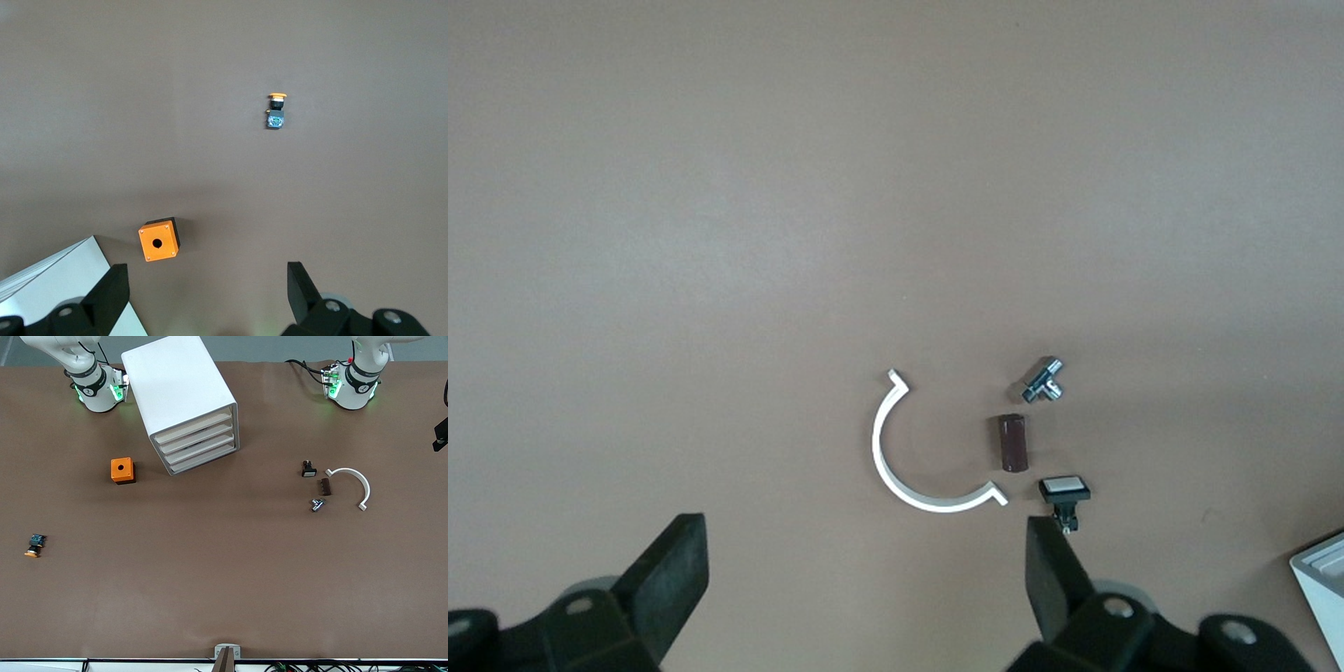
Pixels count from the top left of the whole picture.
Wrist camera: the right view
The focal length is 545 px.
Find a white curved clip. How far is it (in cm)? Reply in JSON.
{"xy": [898, 484], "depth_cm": 62.7}
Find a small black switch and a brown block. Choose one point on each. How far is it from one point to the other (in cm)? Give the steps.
Small black switch: pixel (1065, 493), depth ~ 60.8 cm
Brown block: pixel (1011, 441), depth ~ 60.9 cm
Gap across the image ~ 8.4 cm
Depth gap = 60.9 - 60.8 = 0.1 cm
Straight-line distance = sqrt(gap across the image**2 + depth gap**2) = sqrt(8.4**2 + 0.1**2) = 8.4 cm
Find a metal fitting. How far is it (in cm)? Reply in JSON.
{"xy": [1045, 380], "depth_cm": 60.6}
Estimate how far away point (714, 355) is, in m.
0.62
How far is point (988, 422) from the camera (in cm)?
62.8
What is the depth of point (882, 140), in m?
0.59
